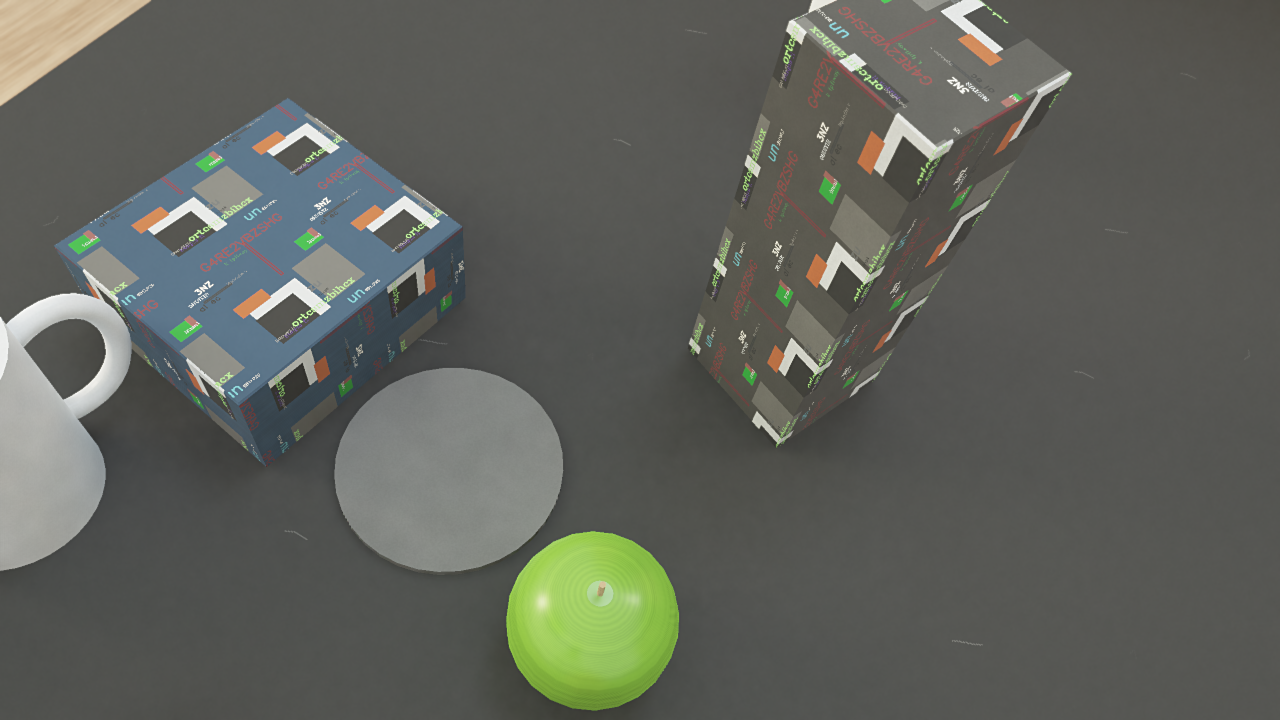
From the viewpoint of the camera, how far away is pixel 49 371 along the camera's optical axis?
0.46 m

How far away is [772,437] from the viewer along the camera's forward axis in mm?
483

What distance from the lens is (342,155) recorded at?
474mm

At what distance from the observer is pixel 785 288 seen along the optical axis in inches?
16.25

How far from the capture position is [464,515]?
1.454 ft

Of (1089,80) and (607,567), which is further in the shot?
(1089,80)

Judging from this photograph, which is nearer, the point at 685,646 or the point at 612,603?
the point at 612,603

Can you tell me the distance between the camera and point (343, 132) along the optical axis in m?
0.56

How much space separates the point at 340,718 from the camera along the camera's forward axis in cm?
39.5

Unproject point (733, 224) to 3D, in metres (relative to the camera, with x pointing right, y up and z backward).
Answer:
(0.040, 0.058, -0.421)

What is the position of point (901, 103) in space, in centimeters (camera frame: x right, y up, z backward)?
(8.5, 8.4, -31.8)

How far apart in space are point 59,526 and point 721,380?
30.4 cm

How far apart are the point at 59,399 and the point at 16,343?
0.140 feet

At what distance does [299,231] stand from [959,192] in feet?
0.94

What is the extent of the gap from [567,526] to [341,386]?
0.12m

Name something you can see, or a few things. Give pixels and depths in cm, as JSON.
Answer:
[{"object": "coaster", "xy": [448, 471], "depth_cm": 45.4}, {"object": "mug", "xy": [50, 432], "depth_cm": 38.1}]

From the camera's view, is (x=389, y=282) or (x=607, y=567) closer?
(x=607, y=567)

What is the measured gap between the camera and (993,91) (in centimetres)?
32.7
